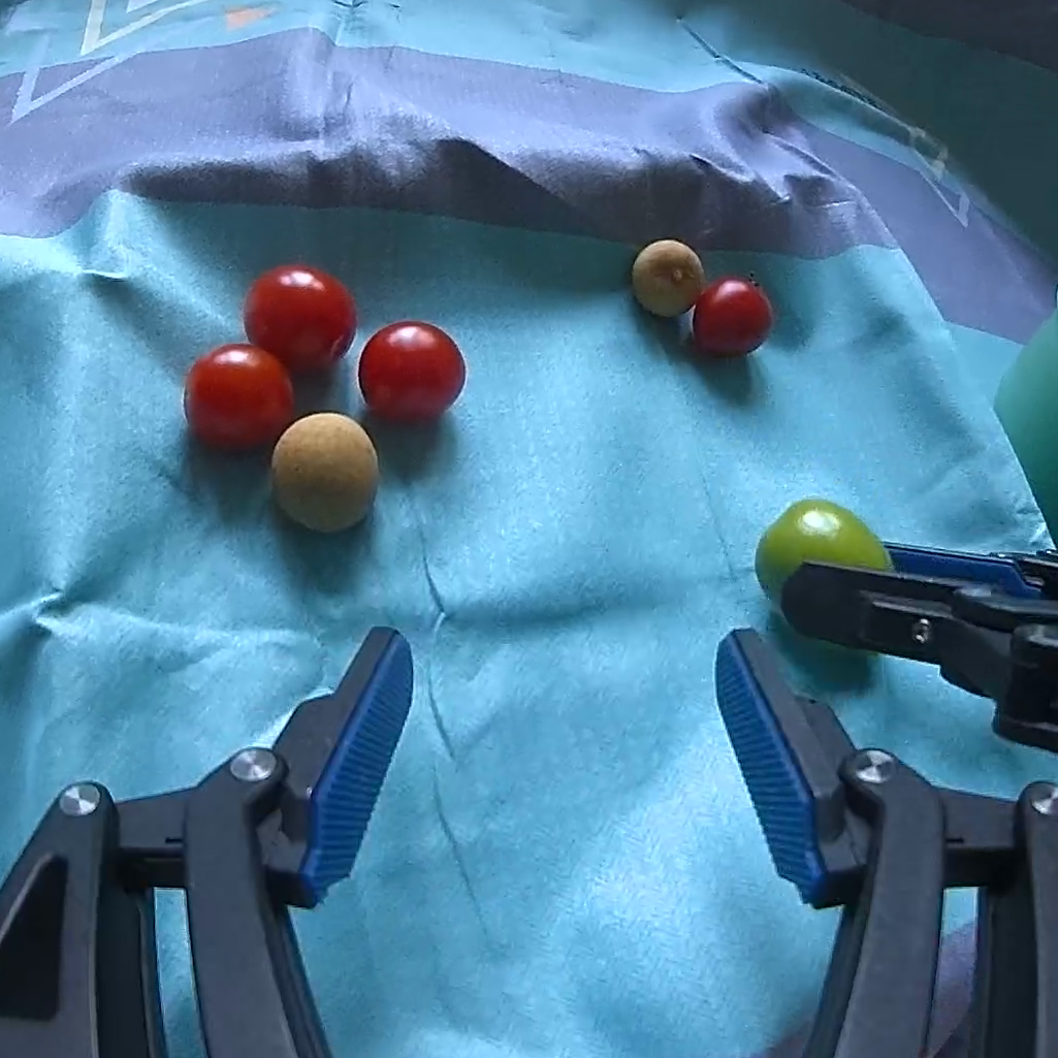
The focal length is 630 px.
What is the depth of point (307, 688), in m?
0.127
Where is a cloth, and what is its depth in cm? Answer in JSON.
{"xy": [457, 56], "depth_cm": 26.3}
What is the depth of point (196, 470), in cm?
13.7
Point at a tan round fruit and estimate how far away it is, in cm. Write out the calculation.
Position in the image: (325, 471)
Opposite edges: (325, 413), (325, 532)
Size in pixels = 532 - 413 = 119 px
Actual size: about 2.7 cm
Distance = focal length * actual size / size in pixels = 630 * 2.7 / 119 = 14.3 cm
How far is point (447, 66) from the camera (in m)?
0.256
